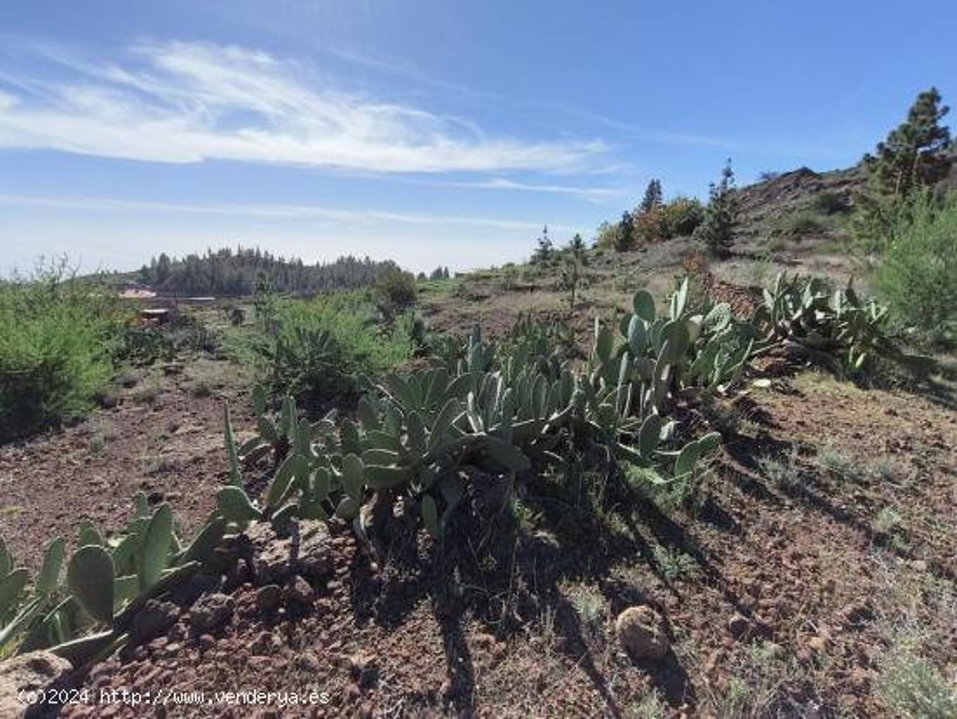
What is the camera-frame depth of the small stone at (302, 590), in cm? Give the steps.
Opposite edges: (300, 576), (300, 604)
True size across the line of sight ≈ 11.4 cm
Size in pixels = 604 − 576 = 28 px
Focal length ≈ 600 px
Depth = focal length × true size / size in pixels = 600 × 11.4 / 28 = 244.3 cm
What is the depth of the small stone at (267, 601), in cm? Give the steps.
Opposite edges: (268, 584), (268, 614)
True size across the line of sight ≈ 11.7 cm
Size in pixels = 614 − 584 = 30 px
Depth = focal length × true size / size in pixels = 600 × 11.7 / 30 = 234.0 cm
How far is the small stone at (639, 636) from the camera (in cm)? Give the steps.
Opposite edges: (643, 605), (643, 660)
True size across the line of sight ≈ 20.9 cm
Size in pixels = 660 − 605 = 55 px
Depth = focal length × true size / size in pixels = 600 × 20.9 / 55 = 228.0 cm
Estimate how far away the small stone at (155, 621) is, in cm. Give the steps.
Opposite edges: (170, 601), (134, 641)
True size across the line of sight ≈ 20.5 cm
Size in pixels = √((170 − 134)² + (641 − 601)²) = 54 px
Depth = focal length × true size / size in pixels = 600 × 20.5 / 54 = 227.8 cm
